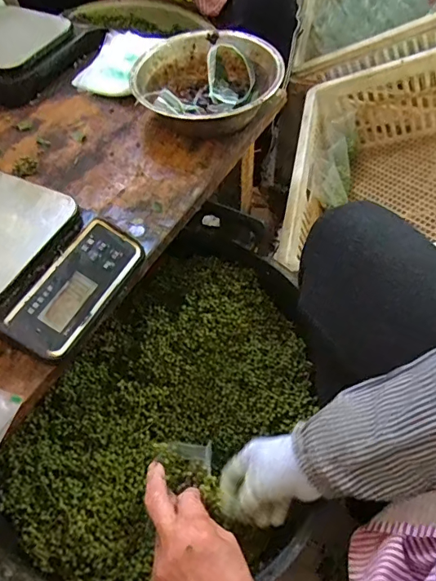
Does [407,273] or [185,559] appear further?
[407,273]

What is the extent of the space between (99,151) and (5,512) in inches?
17.46

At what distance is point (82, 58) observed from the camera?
28.23 inches

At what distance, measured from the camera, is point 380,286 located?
455 mm

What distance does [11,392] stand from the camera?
0.405 metres

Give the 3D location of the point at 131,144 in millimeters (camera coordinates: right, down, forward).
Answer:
(-113, -190, 601)

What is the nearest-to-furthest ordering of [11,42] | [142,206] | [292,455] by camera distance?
[292,455]
[142,206]
[11,42]

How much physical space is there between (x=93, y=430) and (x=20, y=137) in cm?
39.8

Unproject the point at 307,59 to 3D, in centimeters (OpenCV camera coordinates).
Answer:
(18.7, -48.3, 97.1)

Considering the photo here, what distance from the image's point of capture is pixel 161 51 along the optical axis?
2.070ft

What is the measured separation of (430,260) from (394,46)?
0.606 meters

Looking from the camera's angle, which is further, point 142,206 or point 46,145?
point 46,145

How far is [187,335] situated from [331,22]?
861 mm

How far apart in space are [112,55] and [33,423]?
0.550 meters

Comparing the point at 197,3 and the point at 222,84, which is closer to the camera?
the point at 222,84

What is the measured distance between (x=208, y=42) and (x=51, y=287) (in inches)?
16.65

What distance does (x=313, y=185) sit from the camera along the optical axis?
77.4 centimetres

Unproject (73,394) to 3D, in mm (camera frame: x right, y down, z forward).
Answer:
(-200, 144, 640)

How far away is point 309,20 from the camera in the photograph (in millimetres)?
1063

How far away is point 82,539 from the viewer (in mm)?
479

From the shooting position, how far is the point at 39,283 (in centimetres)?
43.3

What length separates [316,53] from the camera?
981mm

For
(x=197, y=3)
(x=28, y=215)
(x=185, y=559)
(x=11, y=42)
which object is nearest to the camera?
(x=185, y=559)
